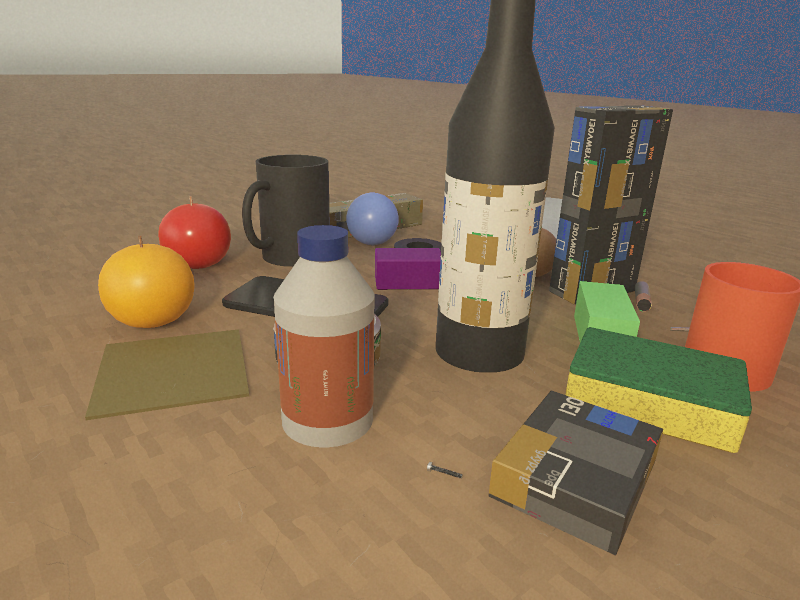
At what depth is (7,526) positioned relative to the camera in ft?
0.98

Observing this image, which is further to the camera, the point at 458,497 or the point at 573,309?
the point at 573,309

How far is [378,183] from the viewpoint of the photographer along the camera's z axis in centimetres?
108.3

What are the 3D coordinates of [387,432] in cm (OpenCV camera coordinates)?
(-0.8, 8.8, 38.2)

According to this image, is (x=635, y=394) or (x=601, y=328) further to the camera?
(x=601, y=328)

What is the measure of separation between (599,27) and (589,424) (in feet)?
12.13

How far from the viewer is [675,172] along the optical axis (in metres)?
1.27

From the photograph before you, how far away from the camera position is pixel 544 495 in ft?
1.00

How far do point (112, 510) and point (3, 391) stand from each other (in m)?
0.17

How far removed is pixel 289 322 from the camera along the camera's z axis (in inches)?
13.23

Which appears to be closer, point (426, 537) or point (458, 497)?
point (426, 537)

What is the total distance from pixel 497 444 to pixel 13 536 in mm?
275

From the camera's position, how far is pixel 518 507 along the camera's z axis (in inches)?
12.53

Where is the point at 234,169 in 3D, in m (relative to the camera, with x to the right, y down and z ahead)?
(-0.337, -0.266, 1.165)

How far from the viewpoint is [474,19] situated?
4141mm

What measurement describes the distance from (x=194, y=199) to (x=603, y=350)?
73.3cm

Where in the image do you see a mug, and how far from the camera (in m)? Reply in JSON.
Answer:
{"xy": [745, 316], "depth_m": 0.421}

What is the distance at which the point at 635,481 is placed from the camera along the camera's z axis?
0.30m
